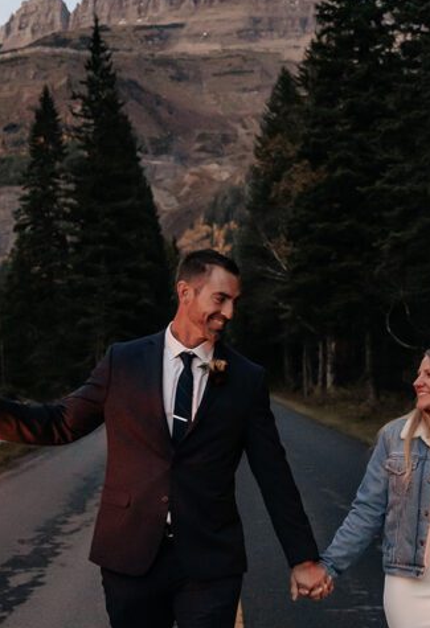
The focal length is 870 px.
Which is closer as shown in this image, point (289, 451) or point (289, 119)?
point (289, 451)

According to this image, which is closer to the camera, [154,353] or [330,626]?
[154,353]

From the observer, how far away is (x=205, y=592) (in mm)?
3568

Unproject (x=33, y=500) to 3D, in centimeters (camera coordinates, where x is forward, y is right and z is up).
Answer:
(1356, -279, -290)

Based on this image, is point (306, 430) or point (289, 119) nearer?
point (306, 430)

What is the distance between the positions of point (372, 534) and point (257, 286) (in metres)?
47.9

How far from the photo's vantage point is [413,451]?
3.72 m

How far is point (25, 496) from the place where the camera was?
14058mm

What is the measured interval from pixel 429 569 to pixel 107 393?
62.4 inches

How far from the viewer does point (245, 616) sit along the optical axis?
7141 mm

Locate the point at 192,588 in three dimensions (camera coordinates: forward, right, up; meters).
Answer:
(3.60, -0.10, -1.16)

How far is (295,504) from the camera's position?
3831 mm

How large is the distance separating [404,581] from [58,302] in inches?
2083

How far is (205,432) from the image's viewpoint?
3645mm

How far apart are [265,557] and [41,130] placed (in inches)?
2385

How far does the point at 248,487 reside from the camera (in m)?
14.6

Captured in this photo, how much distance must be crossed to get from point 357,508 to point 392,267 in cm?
1796

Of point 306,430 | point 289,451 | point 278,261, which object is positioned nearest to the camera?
point 289,451

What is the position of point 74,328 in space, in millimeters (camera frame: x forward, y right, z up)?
(52431, -8169, -963)

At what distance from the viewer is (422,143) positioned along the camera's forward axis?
18696mm

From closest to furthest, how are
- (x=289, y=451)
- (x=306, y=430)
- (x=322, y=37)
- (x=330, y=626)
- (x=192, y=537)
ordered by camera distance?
(x=192, y=537) → (x=330, y=626) → (x=289, y=451) → (x=306, y=430) → (x=322, y=37)

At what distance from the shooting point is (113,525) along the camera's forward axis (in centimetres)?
366

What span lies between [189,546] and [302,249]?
29805mm
